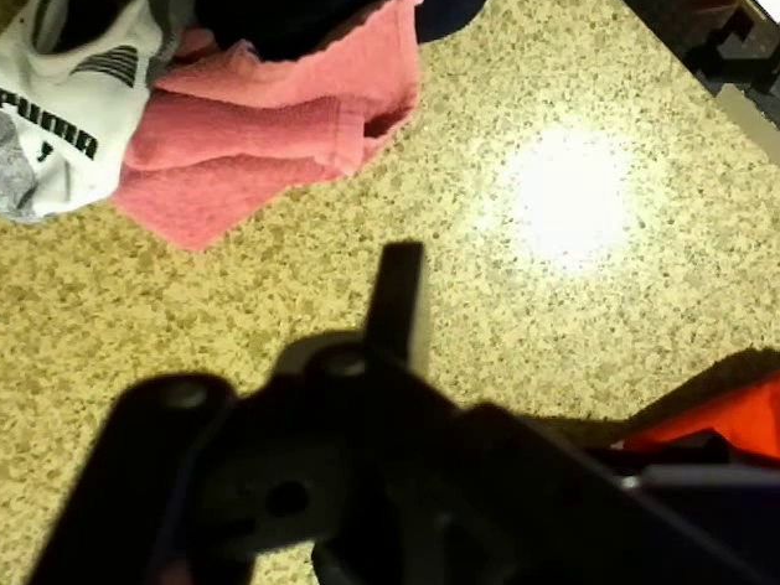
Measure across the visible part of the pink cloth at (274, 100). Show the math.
True size ≈ 16.7 cm
Opposite edges: (122, 177), (414, 30)
Size in the image = √((414 − 122)² + (177 − 30)²) = 327 px
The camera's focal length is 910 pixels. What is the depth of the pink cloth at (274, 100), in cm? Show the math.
Depth = focal length × true size / size in the image = 910 × 16.7 / 327 = 46.5 cm
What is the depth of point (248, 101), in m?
0.434
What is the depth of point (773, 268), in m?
0.568
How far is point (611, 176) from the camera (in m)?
0.540
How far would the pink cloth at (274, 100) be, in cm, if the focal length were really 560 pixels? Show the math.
Depth = focal length × true size / size in the image = 560 × 16.7 / 327 = 28.6 cm
